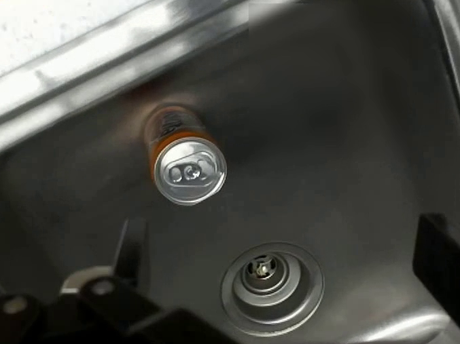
Operator: What's the actual width across the drain near (x=273, y=278), in millimetres?
Robot: 113 millimeters
Operator: Depth to the drain near (x=273, y=278), please. Use millimetres.
Robot: 566 millimeters
Operator: what is distance of the can near (x=185, y=156) to the camera
Use millimetres.
Robot: 361 millimeters
